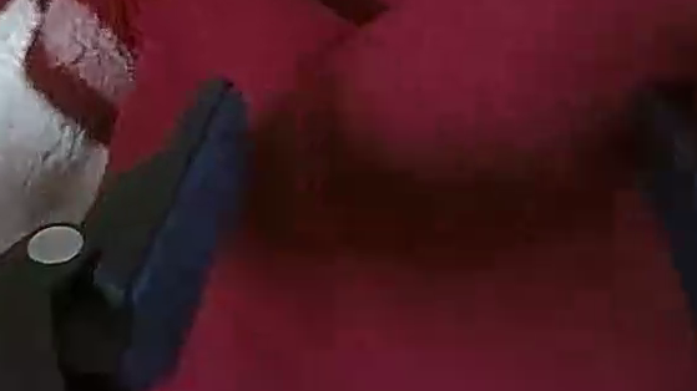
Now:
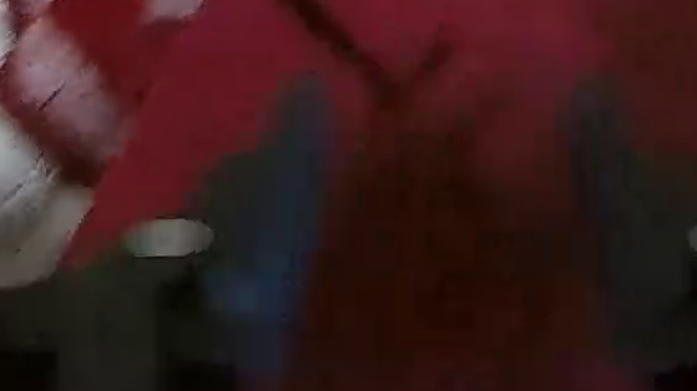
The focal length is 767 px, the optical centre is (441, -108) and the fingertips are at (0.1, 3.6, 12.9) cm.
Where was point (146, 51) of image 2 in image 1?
[147, 8]
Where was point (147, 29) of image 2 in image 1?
out of view
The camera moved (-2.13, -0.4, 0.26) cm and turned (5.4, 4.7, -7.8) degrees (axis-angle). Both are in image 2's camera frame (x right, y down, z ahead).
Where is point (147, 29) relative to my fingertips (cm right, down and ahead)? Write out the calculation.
In image 1: out of view, so can't triangulate
Depth by eye ≈ 18.1 cm
Right of the camera ≈ -7.4 cm
Down from the camera ≈ 3.4 cm
Offset = (right, down, depth) - fingertips = (-7.4, 3.4, 18.1) - (0.1, 3.6, 12.9) = (-7.5, -0.2, 5.2) cm
Between the fingers? no
